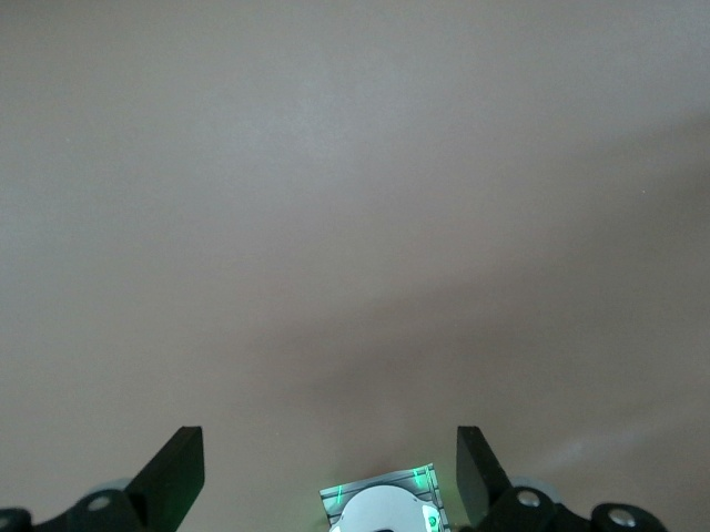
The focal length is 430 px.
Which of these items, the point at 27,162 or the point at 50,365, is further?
the point at 50,365

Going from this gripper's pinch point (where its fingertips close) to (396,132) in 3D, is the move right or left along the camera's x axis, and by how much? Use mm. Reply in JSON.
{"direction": "right", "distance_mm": 65}

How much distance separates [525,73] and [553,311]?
358mm

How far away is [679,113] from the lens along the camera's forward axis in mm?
623

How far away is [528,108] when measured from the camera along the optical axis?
0.615 meters

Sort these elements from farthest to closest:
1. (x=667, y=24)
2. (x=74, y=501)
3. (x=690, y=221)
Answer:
(x=74, y=501), (x=690, y=221), (x=667, y=24)

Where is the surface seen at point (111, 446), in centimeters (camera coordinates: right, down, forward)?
(-39.9, 28.4, 68.9)

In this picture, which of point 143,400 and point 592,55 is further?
point 143,400

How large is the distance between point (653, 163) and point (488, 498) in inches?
27.44

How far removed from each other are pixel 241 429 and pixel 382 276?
0.337m

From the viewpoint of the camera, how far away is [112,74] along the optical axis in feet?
1.929

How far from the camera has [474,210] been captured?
0.639 metres

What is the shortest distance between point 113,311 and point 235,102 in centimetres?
36.3

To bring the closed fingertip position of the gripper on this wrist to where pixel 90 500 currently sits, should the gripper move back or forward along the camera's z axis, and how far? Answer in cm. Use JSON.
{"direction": "back", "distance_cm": 6.0}

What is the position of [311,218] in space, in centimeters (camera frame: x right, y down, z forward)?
(-6.9, -7.6, 63.3)

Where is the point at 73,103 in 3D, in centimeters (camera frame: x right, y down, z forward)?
(-39.6, -23.3, 59.3)

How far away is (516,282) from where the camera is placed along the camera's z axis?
0.662 metres

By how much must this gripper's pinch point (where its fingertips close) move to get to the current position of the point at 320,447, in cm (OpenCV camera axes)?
(-5.3, 22.7, 53.8)

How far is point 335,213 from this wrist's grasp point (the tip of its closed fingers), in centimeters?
49.2

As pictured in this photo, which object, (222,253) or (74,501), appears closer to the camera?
(222,253)

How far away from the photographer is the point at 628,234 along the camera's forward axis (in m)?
0.654

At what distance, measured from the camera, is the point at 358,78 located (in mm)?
599

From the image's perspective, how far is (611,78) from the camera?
2.004 feet

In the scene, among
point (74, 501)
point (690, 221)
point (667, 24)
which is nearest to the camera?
point (667, 24)

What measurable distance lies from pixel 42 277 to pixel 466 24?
0.715 m

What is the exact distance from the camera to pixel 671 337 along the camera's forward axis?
0.688 metres

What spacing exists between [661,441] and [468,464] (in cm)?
79.1
